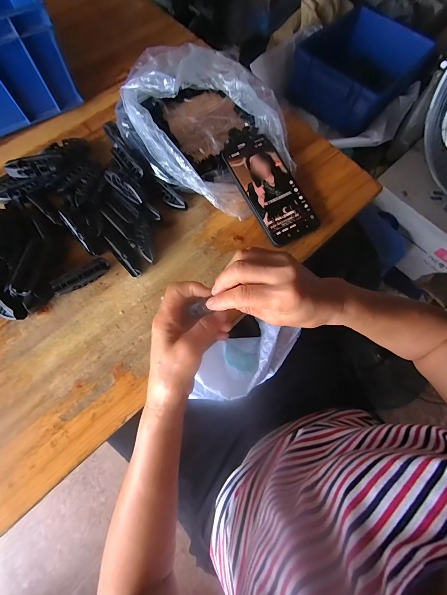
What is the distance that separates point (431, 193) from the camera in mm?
724

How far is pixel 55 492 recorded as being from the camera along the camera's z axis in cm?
93.1

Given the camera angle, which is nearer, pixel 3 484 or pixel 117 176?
pixel 3 484

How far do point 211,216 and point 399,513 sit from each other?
1.210ft

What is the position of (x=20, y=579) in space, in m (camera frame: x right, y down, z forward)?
(-0.647, 0.898, 0.857)

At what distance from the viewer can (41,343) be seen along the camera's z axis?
1.068 feet

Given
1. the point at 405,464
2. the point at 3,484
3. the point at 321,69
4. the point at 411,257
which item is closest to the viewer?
the point at 405,464

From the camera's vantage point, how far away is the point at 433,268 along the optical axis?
0.771 meters

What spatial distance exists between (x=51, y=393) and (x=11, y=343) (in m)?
0.082

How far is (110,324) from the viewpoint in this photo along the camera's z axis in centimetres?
33.8

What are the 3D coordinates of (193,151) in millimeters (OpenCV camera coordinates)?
(-48, -230, 423)

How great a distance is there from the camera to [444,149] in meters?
0.685

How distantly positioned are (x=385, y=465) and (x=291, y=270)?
0.180 m

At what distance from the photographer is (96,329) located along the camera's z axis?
334 mm

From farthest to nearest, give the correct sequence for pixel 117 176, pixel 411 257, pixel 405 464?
pixel 411 257 → pixel 117 176 → pixel 405 464

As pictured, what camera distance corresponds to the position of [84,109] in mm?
448

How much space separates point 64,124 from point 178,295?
0.391 m

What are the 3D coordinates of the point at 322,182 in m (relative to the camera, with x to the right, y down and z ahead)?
(0.153, -0.178, 0.417)

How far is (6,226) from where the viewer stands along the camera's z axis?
337 millimetres

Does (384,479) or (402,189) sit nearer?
(384,479)

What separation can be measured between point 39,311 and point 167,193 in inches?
8.94

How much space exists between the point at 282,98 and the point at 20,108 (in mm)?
717

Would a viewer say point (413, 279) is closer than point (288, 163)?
No
